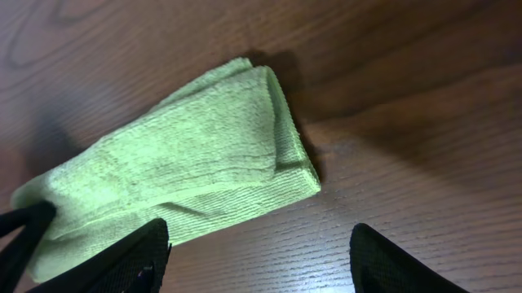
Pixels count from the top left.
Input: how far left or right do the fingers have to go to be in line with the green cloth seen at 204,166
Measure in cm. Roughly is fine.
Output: With respect to the gripper tips, the lateral displacement of the green cloth seen at 204,166 is 4 cm to the left.
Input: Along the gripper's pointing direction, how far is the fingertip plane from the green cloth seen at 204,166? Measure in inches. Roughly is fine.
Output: The green cloth seen at 204,166 lies ahead of the gripper tips, along the gripper axis, by 3 in.
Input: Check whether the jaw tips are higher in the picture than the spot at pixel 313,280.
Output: Yes.
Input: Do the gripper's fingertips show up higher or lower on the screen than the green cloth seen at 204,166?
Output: In the 2D image, the gripper's fingertips appear lower than the green cloth seen at 204,166.
